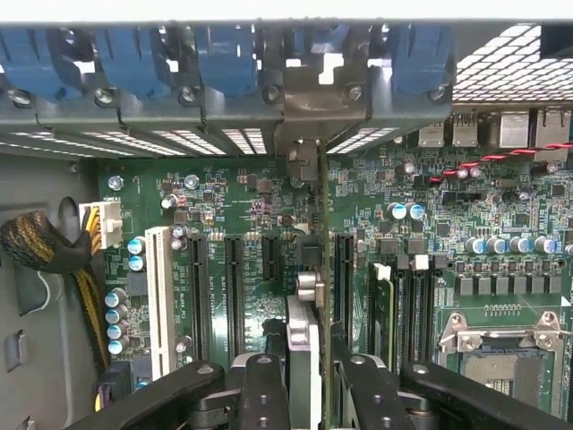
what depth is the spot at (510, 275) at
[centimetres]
20.3
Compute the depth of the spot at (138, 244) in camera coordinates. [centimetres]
19.0
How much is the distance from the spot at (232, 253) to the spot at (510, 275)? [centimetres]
16.1
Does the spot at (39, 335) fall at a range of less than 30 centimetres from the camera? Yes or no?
Yes.
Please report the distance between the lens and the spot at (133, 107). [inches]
3.4
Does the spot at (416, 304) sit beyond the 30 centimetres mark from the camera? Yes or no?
No.
